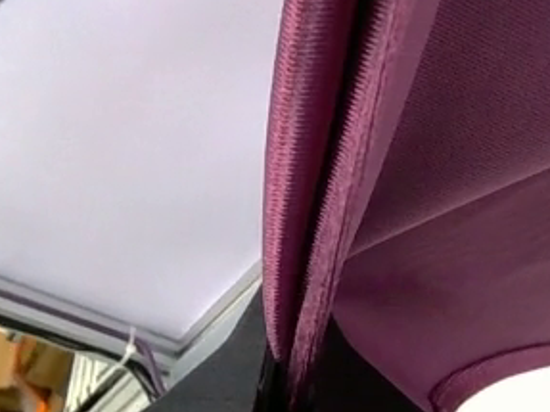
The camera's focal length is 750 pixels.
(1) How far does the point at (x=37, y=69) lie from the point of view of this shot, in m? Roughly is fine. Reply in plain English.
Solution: The distance from the camera to the point at (x=37, y=69) is 0.52 m.
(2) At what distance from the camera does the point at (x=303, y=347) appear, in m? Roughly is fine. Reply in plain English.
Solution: The point at (x=303, y=347) appears at a camera distance of 0.10 m.
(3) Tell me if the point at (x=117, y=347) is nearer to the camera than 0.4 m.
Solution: no
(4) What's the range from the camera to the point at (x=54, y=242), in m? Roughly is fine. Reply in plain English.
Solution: The distance from the camera to the point at (x=54, y=242) is 0.64 m.
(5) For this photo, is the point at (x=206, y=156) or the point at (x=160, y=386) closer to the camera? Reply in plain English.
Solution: Of the two, the point at (x=206, y=156) and the point at (x=160, y=386), the one nearest the camera is the point at (x=206, y=156).
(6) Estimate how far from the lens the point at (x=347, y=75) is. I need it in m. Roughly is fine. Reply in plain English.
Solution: The estimated depth of the point at (x=347, y=75) from the camera is 0.08 m.
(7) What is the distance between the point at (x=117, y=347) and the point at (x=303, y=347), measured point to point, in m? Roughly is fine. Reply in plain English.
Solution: The straight-line distance between the point at (x=117, y=347) and the point at (x=303, y=347) is 0.63 m.
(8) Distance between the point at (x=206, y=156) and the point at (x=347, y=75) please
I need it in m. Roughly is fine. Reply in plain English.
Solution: Straight-line distance, the point at (x=206, y=156) to the point at (x=347, y=75): 0.50 m.
